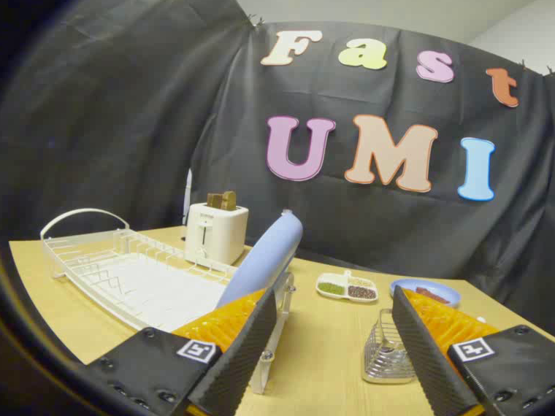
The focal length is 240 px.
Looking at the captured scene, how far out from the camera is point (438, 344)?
0.063 metres

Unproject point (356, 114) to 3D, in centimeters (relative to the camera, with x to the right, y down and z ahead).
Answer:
(32.4, -47.1, 92.1)

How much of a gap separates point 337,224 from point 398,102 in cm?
69.3

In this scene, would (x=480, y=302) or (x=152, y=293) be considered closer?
(x=152, y=293)

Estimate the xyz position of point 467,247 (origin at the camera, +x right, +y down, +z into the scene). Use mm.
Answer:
(785, 206, 762)

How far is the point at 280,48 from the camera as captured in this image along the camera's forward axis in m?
1.004

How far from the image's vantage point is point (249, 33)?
105.0cm

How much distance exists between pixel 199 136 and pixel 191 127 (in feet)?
0.238

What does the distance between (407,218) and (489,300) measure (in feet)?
1.716

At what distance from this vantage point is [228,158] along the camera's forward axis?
41.93 inches

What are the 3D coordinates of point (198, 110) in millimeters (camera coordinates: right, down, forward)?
(-418, -525, 1040)

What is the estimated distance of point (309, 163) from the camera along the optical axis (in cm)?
98.9

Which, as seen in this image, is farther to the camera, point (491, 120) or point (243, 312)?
point (491, 120)

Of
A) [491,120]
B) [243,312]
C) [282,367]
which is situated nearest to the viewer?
[243,312]

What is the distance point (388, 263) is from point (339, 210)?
0.348 metres

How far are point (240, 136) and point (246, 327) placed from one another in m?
1.056

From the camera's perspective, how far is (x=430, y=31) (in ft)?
4.011

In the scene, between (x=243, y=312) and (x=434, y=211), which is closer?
(x=243, y=312)

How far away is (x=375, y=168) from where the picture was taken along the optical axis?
3.004 ft

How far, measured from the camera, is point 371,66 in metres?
0.889

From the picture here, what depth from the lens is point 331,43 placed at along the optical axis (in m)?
0.934

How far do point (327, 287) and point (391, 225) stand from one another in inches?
19.93

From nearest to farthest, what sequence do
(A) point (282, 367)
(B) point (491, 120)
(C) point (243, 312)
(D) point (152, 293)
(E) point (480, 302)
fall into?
1. (C) point (243, 312)
2. (A) point (282, 367)
3. (D) point (152, 293)
4. (E) point (480, 302)
5. (B) point (491, 120)
